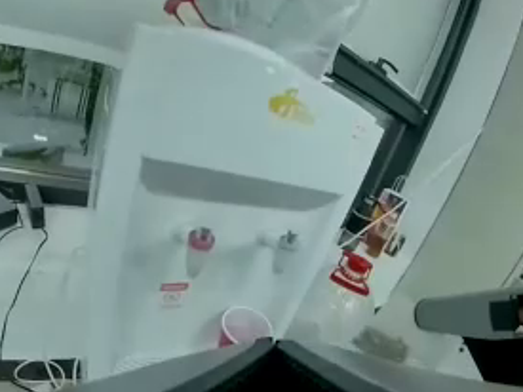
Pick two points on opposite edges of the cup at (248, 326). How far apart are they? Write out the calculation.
Actual size ≈ 7.0 cm
Edges: (221, 326), (271, 326)
Size in pixels = 271 - 221 = 50 px
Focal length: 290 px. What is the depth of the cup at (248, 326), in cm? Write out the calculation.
Depth = focal length × actual size / size in pixels = 290 × 7.0 / 50 = 40.6 cm
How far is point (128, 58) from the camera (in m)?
0.171
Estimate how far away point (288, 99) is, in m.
0.242
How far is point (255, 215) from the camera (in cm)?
33.0
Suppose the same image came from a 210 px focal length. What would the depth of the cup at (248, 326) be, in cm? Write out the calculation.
Depth = focal length × actual size / size in pixels = 210 × 7.0 / 50 = 29.4 cm
